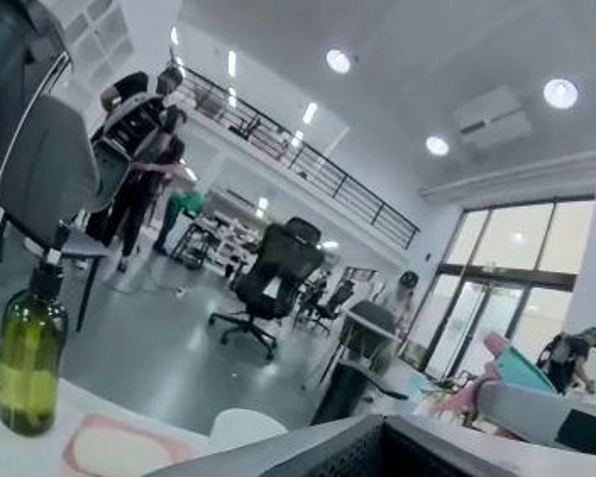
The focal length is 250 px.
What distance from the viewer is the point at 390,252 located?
240.48 inches

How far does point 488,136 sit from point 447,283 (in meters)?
3.21

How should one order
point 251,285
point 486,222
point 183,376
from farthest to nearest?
point 486,222
point 251,285
point 183,376

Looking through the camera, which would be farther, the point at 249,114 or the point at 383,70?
the point at 249,114

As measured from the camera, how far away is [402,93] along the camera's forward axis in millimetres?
5255

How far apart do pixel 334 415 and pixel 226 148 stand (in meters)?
5.83

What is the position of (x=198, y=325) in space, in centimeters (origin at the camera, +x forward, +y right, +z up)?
(197.7, -80.1, -65.0)

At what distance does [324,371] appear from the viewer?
2062 mm

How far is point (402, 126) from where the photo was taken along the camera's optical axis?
597.7 cm

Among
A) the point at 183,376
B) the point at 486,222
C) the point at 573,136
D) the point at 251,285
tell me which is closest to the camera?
the point at 183,376

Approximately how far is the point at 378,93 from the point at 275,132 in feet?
8.35

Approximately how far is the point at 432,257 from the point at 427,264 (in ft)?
0.69

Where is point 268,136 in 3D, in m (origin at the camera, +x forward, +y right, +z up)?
(6.092, -0.735, 2.358)

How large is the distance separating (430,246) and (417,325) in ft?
6.79

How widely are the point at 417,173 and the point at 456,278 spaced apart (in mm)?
3433

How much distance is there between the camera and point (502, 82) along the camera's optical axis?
11.433 ft

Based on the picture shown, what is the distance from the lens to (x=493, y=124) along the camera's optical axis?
12.485ft

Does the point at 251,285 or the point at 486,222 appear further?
the point at 486,222

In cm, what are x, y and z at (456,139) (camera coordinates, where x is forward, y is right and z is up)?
(518.7, 349.5, 249.4)

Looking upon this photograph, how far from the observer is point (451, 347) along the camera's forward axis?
3.79m

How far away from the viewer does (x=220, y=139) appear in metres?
5.44

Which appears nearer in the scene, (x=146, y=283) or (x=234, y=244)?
(x=146, y=283)

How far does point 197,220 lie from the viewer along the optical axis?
4430 mm
